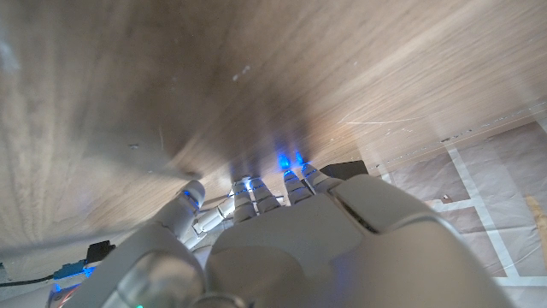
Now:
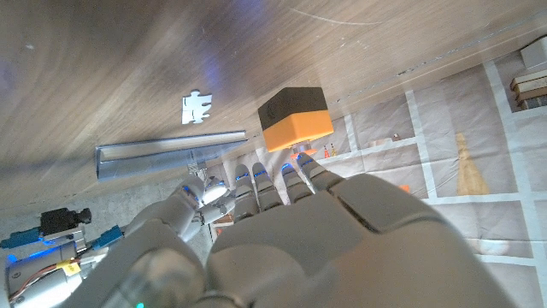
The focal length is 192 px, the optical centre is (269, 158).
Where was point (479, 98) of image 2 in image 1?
[544, 157]
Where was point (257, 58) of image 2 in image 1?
[311, 152]
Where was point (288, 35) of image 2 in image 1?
[341, 136]
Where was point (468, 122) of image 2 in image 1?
[538, 185]
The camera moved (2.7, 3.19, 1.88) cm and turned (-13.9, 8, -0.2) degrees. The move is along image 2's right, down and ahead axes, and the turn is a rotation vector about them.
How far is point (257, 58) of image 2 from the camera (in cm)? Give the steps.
Match in image 1: (311, 152)
Lens distortion: small, but non-square pixels can throw off triangulation
Estimated depth: about 17.9 cm
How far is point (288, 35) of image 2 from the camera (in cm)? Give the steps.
Match in image 1: (341, 136)
Lens distortion: small, but non-square pixels can throw off triangulation
Estimated depth: about 15.9 cm
